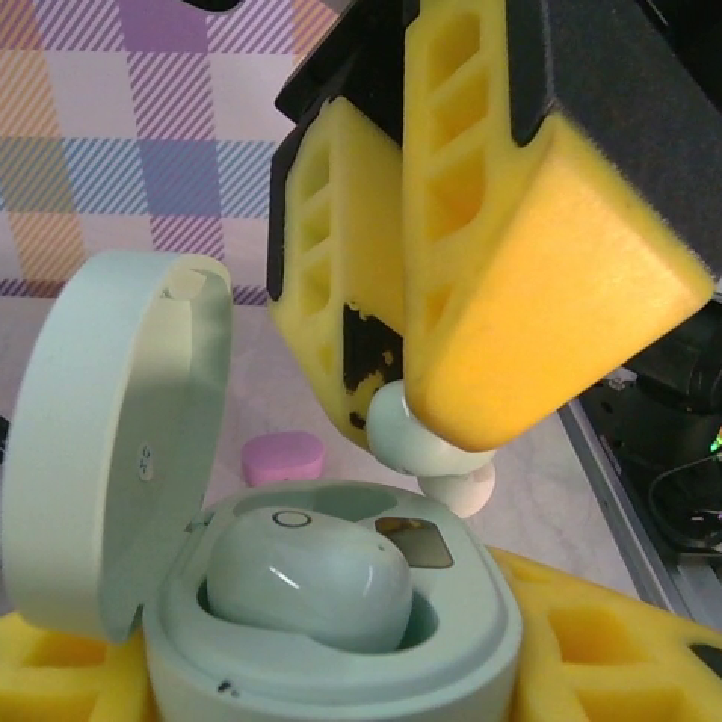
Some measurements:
The matching seated earbud located at (x=322, y=577) length? Answer in a sentence. It's 2.0 cm long.
